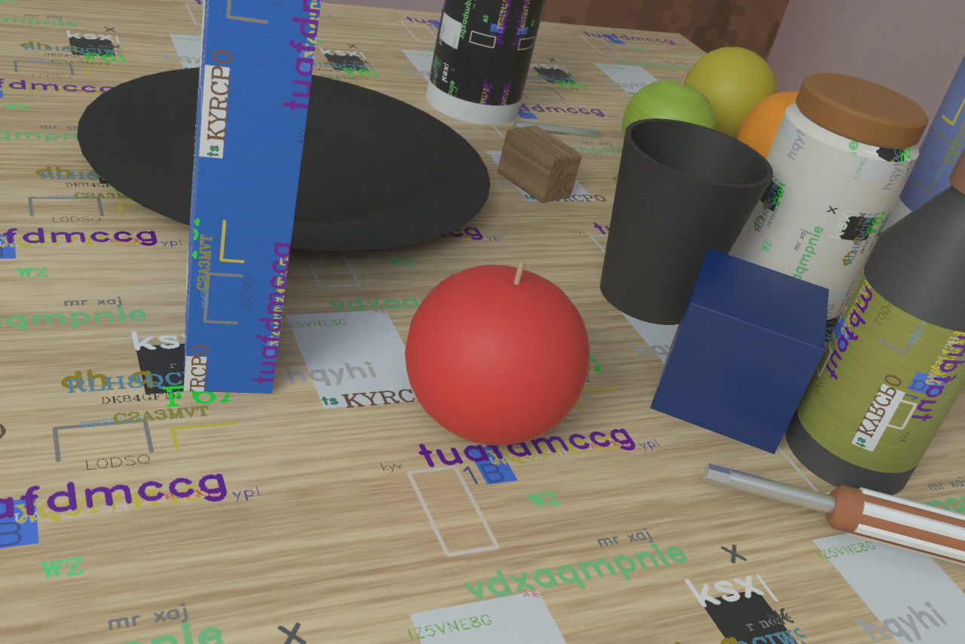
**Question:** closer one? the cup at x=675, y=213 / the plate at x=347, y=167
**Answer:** The cup.

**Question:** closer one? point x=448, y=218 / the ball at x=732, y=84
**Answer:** Point x=448, y=218.

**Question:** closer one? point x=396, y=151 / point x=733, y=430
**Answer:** Point x=733, y=430.

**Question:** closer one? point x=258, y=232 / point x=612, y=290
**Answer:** Point x=258, y=232.

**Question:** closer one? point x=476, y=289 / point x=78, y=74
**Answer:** Point x=476, y=289.

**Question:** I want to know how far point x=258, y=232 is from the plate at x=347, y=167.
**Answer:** Around 0.238 meters.

